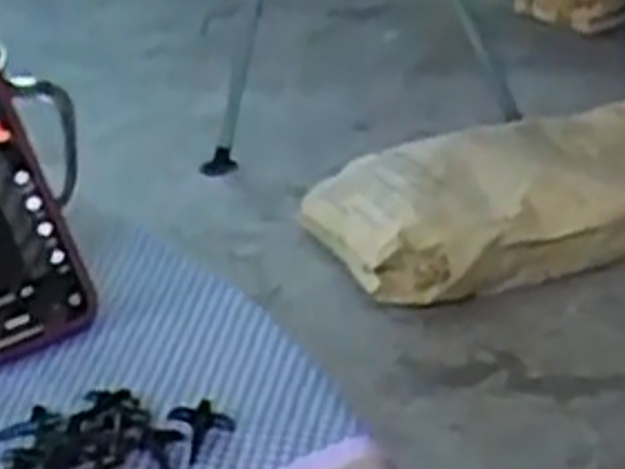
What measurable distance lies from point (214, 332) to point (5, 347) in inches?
3.30

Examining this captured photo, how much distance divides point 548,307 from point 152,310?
65.87 inches

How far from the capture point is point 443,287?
6.891 feet

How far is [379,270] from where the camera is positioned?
6.711 feet

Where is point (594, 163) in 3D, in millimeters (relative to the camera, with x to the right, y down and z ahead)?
(505, -126, 2460)

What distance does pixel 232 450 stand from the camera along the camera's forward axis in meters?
0.464

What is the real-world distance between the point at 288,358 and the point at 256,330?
0.026 meters

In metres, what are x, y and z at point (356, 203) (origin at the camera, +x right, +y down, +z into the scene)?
(0.075, -0.052, 2.324)

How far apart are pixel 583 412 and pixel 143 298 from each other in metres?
1.401

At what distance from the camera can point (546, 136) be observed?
2.433 m

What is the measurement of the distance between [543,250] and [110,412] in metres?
1.728

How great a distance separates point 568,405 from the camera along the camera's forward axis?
1.900 m

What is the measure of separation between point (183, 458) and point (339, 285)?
6.035 ft

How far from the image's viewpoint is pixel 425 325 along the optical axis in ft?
7.141

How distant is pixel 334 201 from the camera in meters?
2.358

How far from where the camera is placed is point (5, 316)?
539mm

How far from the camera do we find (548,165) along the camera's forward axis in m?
2.400

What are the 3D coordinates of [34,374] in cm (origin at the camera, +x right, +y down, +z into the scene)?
(-10.7, 5.4, 52.4)
